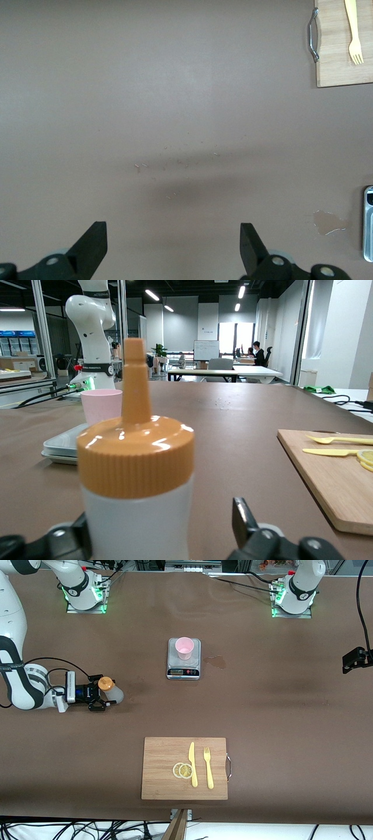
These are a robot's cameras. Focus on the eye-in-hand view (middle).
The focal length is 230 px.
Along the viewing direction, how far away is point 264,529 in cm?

Approximately 10.9 centimeters

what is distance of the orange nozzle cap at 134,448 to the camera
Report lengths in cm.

Approximately 8.2 centimeters

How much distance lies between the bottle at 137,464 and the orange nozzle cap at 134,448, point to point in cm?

Approximately 0.6 centimeters

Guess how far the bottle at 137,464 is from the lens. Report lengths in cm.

Approximately 8.1 centimeters

